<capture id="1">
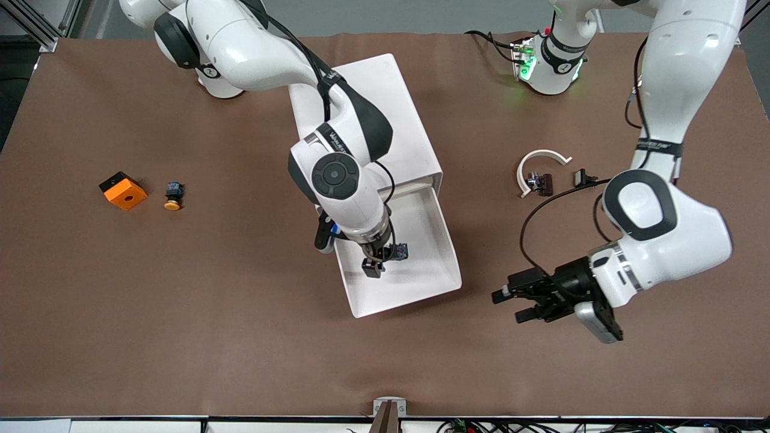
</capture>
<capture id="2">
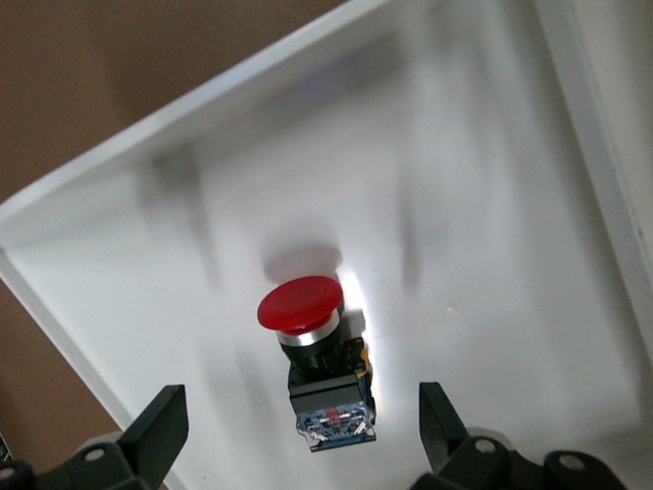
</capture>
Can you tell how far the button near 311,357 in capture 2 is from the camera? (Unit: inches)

7 inches

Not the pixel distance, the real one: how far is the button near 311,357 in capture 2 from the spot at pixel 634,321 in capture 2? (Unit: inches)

6 inches

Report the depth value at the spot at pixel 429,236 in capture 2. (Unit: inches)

7 inches

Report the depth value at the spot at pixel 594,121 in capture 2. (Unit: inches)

7 inches

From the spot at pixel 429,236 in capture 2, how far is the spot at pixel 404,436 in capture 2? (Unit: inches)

5 inches

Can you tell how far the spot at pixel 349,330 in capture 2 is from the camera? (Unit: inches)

8 inches

